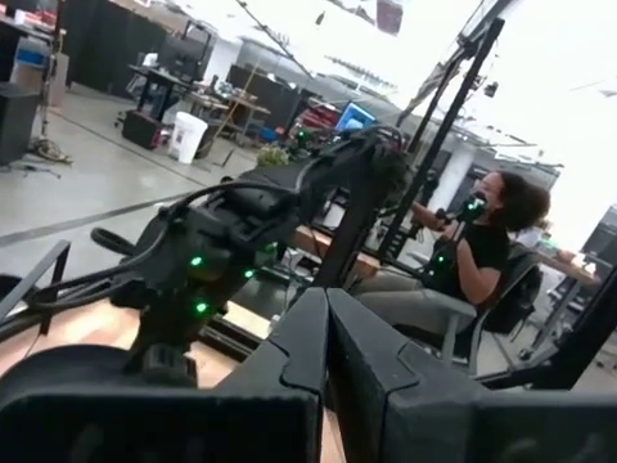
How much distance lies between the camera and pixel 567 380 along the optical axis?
62.8 cm

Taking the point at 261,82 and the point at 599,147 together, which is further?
the point at 261,82

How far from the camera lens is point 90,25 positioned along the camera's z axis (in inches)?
206.60

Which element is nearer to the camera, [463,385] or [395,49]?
[463,385]

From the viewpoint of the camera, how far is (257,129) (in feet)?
17.294

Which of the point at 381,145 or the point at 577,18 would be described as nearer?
the point at 381,145

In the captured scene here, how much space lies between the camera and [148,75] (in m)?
5.179

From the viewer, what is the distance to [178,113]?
5.258 m

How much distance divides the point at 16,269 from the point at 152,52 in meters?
3.995

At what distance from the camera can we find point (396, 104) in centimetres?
491.3

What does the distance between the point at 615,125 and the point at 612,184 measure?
590 millimetres

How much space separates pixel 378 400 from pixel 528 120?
204.20 inches

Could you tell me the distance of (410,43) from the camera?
4729 mm

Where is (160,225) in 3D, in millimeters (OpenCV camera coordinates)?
(-136, -5, 375)

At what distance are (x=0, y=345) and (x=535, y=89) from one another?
200.64 inches

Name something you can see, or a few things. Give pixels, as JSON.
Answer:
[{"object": "person", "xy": [482, 245]}]

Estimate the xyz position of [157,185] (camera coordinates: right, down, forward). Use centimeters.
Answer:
(-158.5, -47.8, 429.6)

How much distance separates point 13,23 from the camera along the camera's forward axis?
11.080 feet
